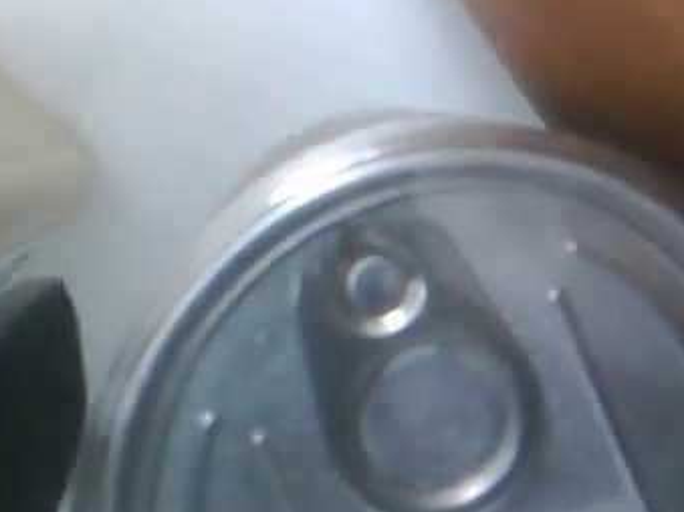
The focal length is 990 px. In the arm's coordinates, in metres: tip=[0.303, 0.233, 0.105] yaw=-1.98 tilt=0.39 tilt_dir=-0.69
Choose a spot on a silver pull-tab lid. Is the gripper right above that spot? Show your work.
Silver pull-tab lid: at (465, 400)
Where the gripper would land: (456, 396)
Error right in the picture ≈ -0.003 m
Error up in the picture ≈ 0.006 m
Picture right, in the arm's axes = (cos(yaw), sin(yaw)) = (cos(-1.98), sin(-1.98)) = (-0.398, -0.917)
Picture up, in the arm's axes = (-sin(yaw), cos(yaw)) = (0.917, -0.398)
Move = error right * picture right + error up * picture up = -0.003 * (-0.398, -0.917) + 0.006 * (0.917, -0.398) = (0.007, 0.000) m
Goal = tip + move = (0.303, 0.233) + (0.007, 0.000) = (0.310, 0.233) m
Length of the move = sqrt(0.007^2 + 0.000^2) = 0.007 m
Lined up (within 0.02 m)? 0.007 < 0.02, so yes
